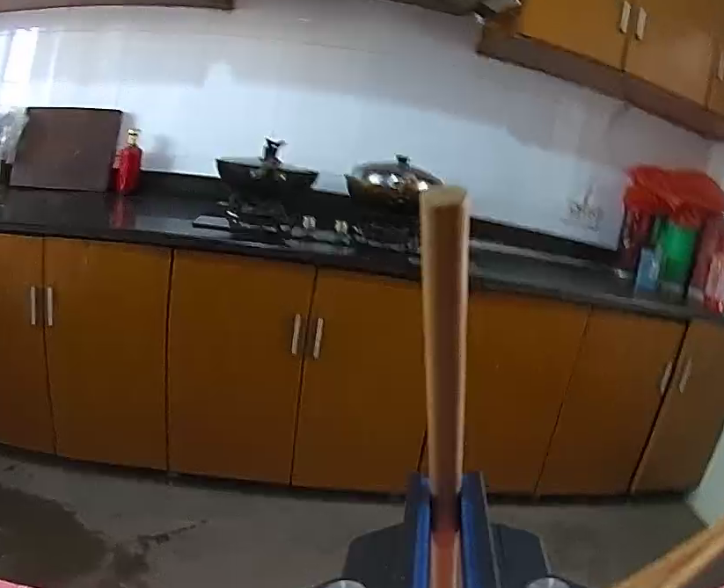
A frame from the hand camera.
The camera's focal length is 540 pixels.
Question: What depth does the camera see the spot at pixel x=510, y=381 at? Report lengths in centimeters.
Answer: around 150.1 centimeters

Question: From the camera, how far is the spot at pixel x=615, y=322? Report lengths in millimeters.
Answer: around 1477 millimeters

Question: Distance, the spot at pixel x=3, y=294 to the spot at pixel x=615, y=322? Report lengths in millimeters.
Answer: around 1779 millimeters

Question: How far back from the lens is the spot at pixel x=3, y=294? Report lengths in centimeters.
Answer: around 128.1 centimeters

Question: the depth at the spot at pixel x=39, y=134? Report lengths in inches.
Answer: around 64.8 inches

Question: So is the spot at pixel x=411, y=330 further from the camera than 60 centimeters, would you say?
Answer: yes

